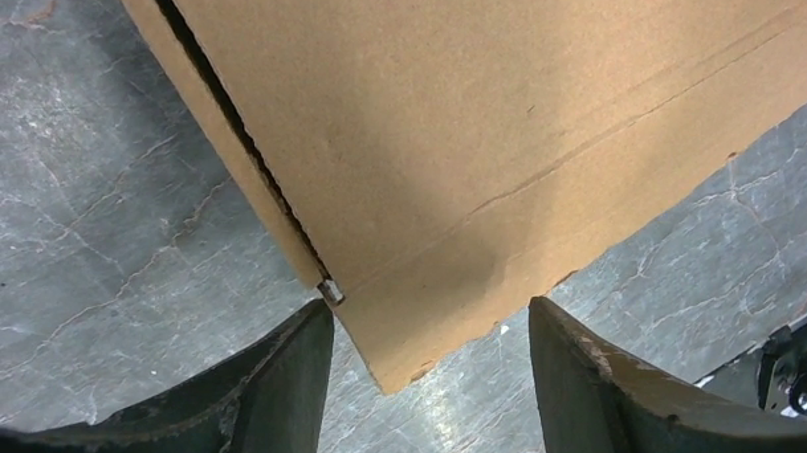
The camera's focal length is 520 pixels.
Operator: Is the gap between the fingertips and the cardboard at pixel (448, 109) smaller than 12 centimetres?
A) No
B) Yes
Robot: B
